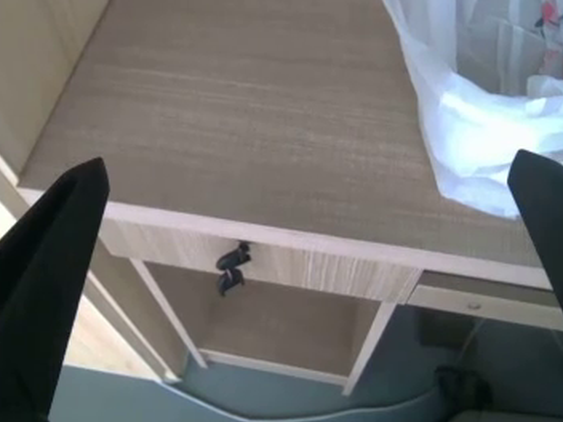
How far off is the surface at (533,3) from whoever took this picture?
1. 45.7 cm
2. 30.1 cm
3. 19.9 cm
1.
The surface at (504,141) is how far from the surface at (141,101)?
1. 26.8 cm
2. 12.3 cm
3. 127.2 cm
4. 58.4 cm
1.
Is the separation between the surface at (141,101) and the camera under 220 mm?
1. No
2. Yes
1.
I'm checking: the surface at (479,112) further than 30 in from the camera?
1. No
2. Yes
1.
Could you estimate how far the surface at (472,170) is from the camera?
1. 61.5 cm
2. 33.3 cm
2.
